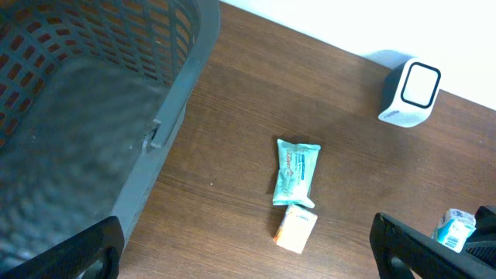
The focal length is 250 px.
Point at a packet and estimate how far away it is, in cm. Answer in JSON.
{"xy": [298, 155], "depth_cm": 49.1}
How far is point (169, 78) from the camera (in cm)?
46.4
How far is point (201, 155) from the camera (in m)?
0.483
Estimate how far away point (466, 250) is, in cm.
32.9
